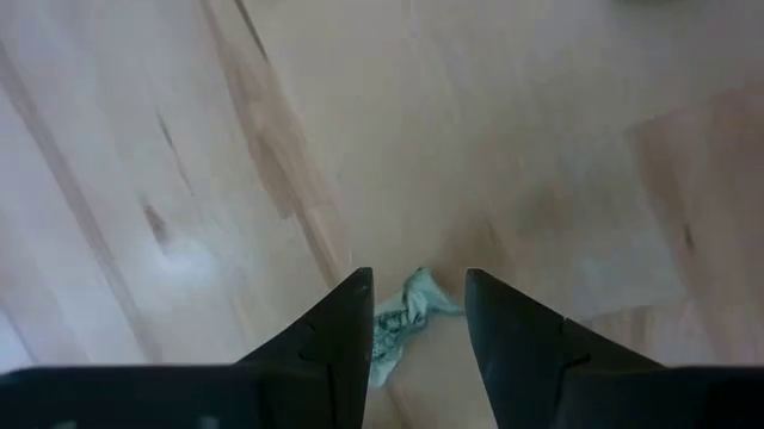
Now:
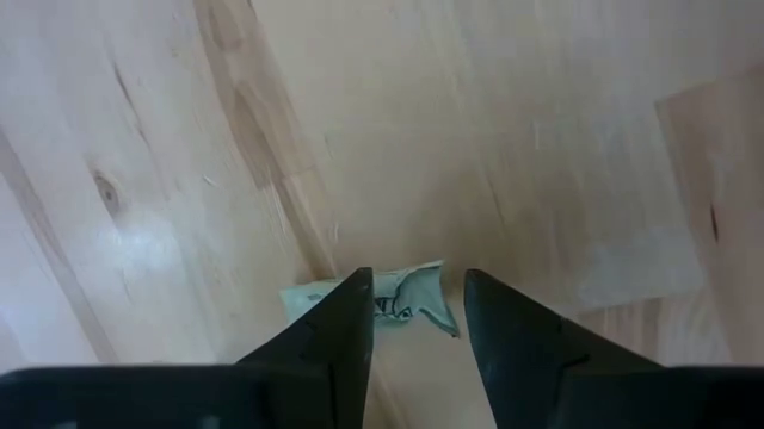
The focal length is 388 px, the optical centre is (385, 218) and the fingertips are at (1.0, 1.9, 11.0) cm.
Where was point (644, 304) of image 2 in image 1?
[631, 312]
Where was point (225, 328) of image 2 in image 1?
[259, 338]
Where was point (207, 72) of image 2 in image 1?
[235, 121]
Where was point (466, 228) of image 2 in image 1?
[462, 249]
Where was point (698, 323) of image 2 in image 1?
[685, 330]
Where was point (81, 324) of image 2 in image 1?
[134, 333]
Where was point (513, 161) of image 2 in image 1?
[500, 189]
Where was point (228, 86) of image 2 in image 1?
[253, 133]
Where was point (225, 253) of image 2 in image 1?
[256, 274]
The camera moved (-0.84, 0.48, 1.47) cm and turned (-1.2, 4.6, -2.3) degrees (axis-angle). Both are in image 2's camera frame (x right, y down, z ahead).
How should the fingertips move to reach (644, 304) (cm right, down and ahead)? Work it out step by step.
Match in image 1: (631, 312)
Lens distortion: small
Corrected for the turn = (631, 312) rotated by (1.2, -4.6, 2.3) degrees = (585, 308)
Disparity in x = 585 - 644 = -59 px
Pixels from centre = 585 - 385 = 200 px
Depth = (focal length * move right - pixels from centre * move ahead) / disparity = (388 * (-0.84) - 200 * 1.47) / (-59) = (-325.92 - 294) / (-59) = -619.92 / (-59) = 10.5 cm
Right of the camera = (x - centre x) * depth / focal length = (644 - 385) * 10.5 / 388 = 7.0 cm
Down from the camera = (y - centre y) * depth / focal length = (304 - 218) * 10.5 / 388 = 2.3 cm
From the fingertips = (right, down, depth) - fingertips = (7.0, 2.3, 10.5) - (1.0, 1.9, 11.0) = (6.0, 0.4, -0.5) cm
Between the fingers? no
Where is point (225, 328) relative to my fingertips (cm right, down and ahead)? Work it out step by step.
Match in image 1: (259, 338)
Lens distortion: small
Corrected for the turn = (259, 338) rotated by (1.2, -4.6, 2.3) degrees = (220, 327)
Disparity in x = 220 - 225 = -5 px, too small to triangulate
Estimated depth ~ 14.1 cm
Right of the camera = (x - centre x) * depth / focal length = (225 - 385) * 14.1 / 388 = -5.8 cm
Down from the camera = (y - centre y) * depth / focal length = (328 - 218) * 14.1 / 388 = 4.0 cm
From the fingertips = (right, down, depth) - fingertips = (-5.8, 4.0, 14.1) - (1.0, 1.9, 11.0) = (-6.8, 2.1, 3.1) cm
Between the fingers? no
